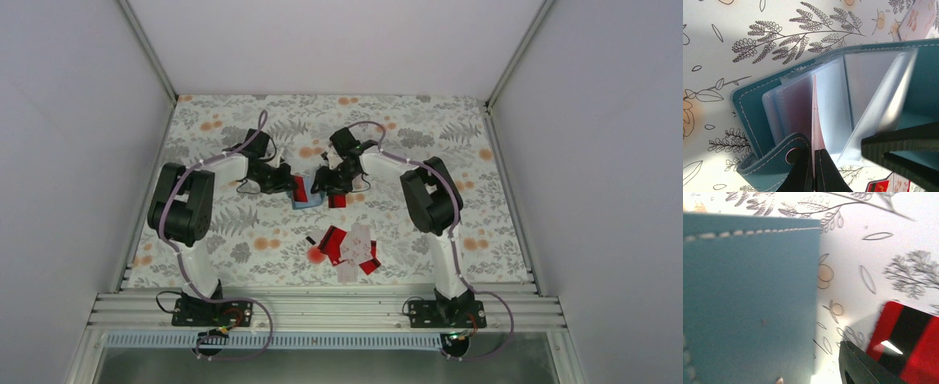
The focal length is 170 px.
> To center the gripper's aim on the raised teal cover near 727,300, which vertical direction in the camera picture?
Up.
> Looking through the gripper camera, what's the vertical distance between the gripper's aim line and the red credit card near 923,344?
2.0 cm up.
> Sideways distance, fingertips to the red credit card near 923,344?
5.1 cm to the right.
